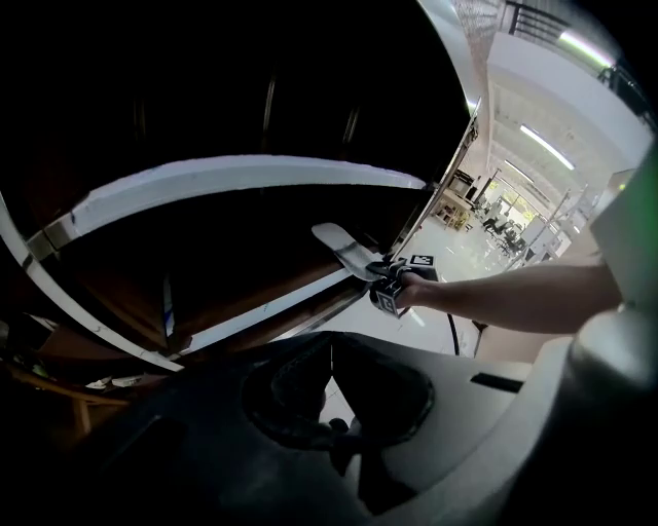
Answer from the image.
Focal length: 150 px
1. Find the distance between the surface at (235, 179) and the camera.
Somewhere near 12.3 centimeters.
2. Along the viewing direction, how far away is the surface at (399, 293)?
It's roughly 38.9 centimeters from the lens.
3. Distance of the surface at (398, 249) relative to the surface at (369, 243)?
About 11.6 centimeters apart.
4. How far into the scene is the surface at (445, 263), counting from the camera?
Somewhere near 167.3 centimeters.
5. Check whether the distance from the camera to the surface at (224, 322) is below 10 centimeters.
no
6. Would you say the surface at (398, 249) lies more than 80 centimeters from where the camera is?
no
